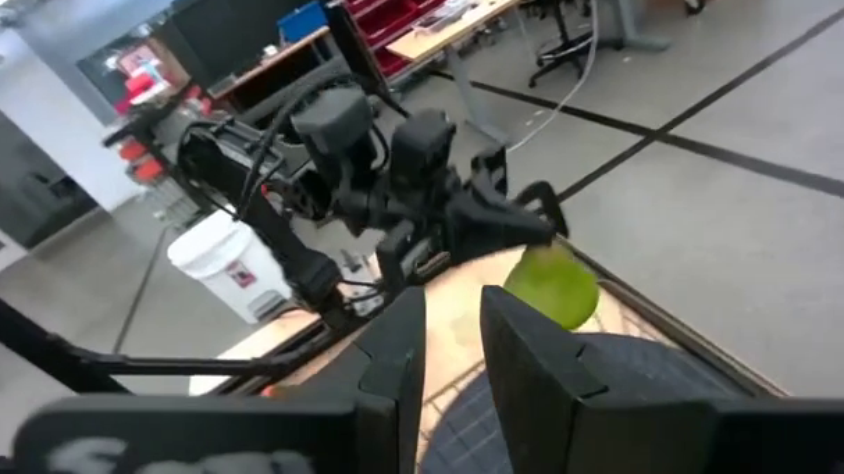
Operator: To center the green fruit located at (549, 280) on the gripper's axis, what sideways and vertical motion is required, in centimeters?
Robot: 9.9 right, then 10.5 down
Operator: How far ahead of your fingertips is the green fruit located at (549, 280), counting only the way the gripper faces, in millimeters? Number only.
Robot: 214
